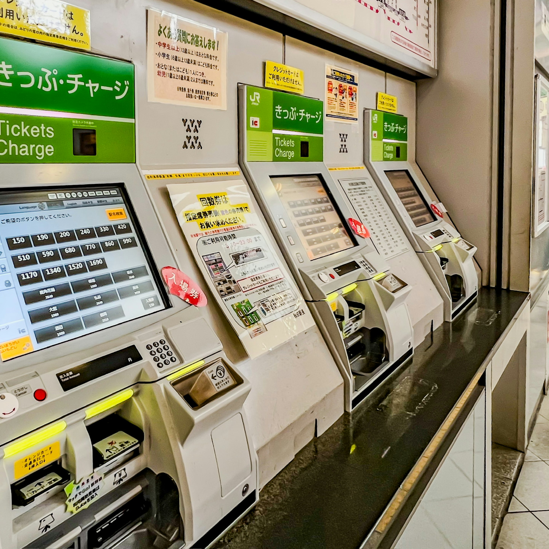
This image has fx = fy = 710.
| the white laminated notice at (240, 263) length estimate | 0.40 m |
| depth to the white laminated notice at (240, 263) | 1.59 m |
